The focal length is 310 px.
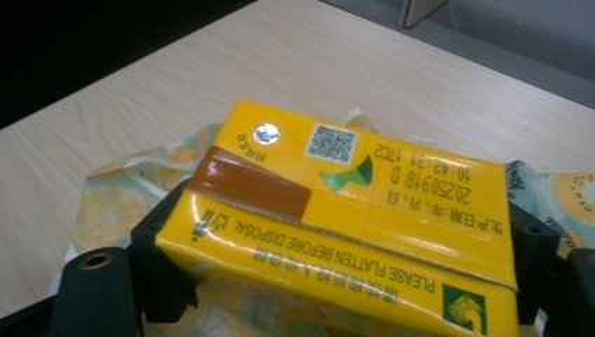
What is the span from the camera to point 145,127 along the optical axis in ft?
1.000

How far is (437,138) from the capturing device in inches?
11.04

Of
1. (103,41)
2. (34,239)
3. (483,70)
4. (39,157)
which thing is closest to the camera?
(34,239)

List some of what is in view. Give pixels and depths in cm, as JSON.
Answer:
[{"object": "yellow drink carton", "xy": [337, 232], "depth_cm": 6.9}, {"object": "bag", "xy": [111, 204], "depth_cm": 20.4}]

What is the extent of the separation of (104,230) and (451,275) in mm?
209

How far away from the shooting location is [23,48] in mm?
345

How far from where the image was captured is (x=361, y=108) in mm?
306

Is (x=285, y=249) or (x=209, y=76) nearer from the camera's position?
(x=285, y=249)

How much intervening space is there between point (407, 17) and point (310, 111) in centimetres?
138.1

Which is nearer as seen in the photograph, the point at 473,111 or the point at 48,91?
the point at 473,111

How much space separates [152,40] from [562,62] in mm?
1601

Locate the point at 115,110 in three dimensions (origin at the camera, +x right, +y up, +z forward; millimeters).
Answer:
(-191, 63, 321)

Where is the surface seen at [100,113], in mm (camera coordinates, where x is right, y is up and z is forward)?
(-207, 60, 320)

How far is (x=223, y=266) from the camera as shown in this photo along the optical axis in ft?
0.216

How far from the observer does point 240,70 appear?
351 millimetres

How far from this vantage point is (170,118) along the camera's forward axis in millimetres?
310

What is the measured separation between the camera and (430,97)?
1.021ft

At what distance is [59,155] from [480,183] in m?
0.345
